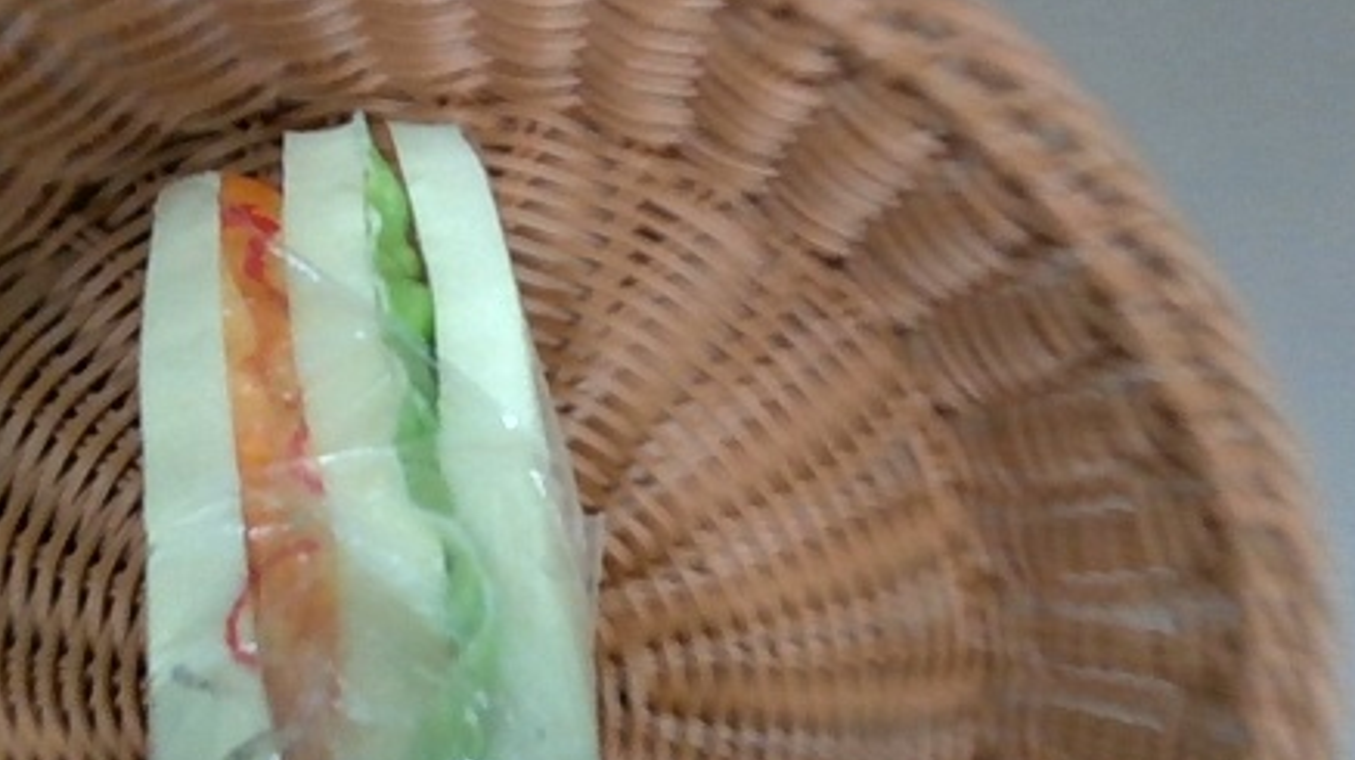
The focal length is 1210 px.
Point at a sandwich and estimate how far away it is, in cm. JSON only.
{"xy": [370, 590], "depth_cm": 11.9}
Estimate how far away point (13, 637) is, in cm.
21.3
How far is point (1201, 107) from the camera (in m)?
0.235
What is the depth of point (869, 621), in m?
0.225
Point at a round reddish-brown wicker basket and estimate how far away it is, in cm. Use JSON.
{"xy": [916, 494], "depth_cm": 22.3}
